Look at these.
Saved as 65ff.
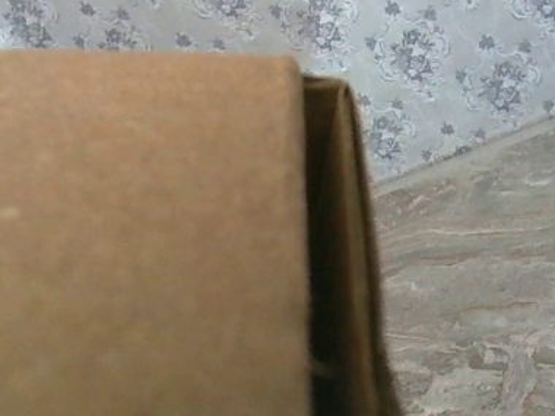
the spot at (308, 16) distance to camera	50.2 cm
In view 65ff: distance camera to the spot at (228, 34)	51.8 cm
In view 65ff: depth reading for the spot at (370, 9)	49.3 cm
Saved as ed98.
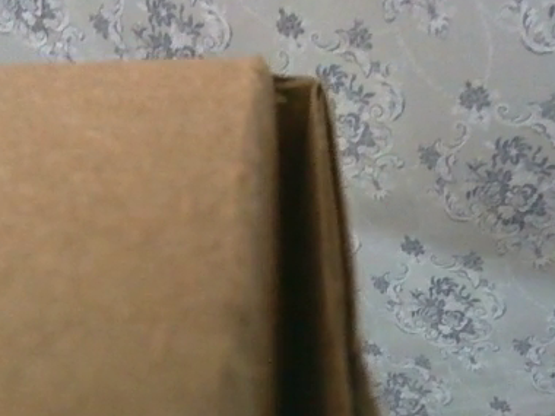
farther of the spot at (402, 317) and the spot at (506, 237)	The spot at (402, 317)
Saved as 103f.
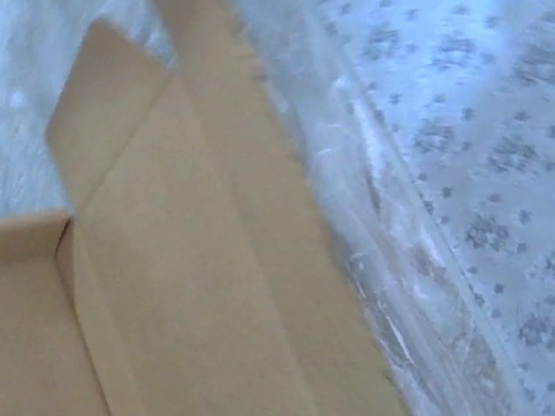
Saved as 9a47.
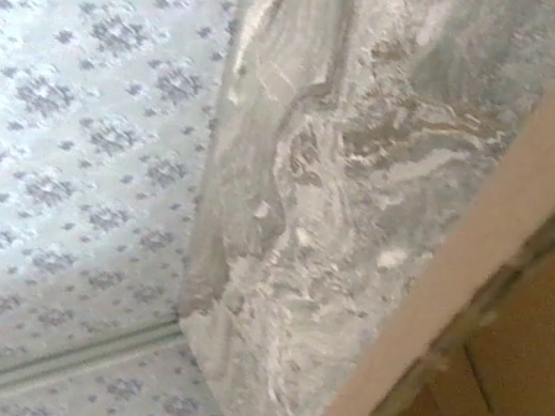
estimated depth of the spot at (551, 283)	28.5 cm
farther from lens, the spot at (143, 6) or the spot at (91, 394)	The spot at (91, 394)
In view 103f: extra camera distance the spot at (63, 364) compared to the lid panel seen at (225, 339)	12.3 cm
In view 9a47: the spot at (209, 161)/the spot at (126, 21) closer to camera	The spot at (126, 21)
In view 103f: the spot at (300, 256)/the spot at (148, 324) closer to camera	The spot at (300, 256)
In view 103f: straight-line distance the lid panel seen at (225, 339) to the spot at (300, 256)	6.9 cm
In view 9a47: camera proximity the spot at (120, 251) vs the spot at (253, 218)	The spot at (253, 218)
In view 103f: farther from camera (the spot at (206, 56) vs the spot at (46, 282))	The spot at (46, 282)
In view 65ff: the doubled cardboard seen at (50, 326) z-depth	4.8 cm
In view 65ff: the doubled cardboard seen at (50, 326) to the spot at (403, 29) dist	49.8 cm
